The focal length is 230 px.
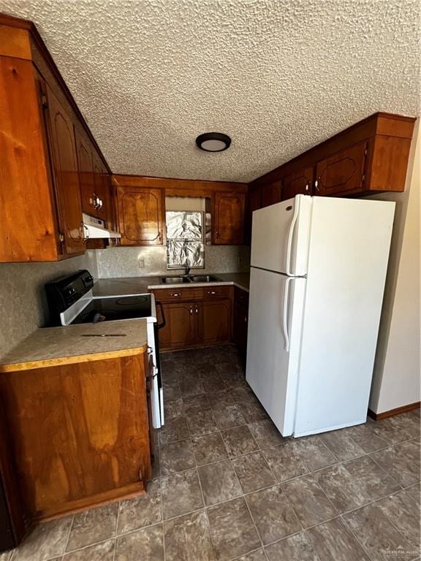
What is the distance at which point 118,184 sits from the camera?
284 cm

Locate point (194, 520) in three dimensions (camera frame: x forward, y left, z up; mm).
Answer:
(1238, 87, -1275)

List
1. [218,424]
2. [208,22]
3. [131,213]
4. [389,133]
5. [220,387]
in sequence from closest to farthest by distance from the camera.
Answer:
[208,22] → [389,133] → [218,424] → [220,387] → [131,213]

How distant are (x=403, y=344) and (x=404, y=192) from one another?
1.18m

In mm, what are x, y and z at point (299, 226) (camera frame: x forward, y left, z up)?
(1466, -558, 338)

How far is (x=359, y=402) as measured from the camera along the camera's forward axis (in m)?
1.85

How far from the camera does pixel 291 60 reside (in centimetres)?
103

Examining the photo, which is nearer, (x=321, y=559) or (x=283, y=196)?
(x=321, y=559)

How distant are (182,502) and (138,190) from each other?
2970mm

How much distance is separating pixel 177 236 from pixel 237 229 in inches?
35.0

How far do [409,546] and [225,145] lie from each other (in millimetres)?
2641

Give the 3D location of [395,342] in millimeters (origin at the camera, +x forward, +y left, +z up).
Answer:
(1854, -1467, -497)

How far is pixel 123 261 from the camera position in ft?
10.8

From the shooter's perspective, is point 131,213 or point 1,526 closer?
point 1,526

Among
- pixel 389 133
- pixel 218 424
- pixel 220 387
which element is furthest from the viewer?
pixel 220 387

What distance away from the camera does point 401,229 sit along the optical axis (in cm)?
168

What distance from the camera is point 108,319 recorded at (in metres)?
1.71

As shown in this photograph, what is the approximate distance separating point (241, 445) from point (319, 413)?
25.0 inches

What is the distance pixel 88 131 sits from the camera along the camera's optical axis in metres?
1.70

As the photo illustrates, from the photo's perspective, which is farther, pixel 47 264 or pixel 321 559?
pixel 47 264

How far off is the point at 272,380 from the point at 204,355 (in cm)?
128

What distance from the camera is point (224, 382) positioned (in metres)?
2.46

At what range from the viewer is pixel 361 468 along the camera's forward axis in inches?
60.3
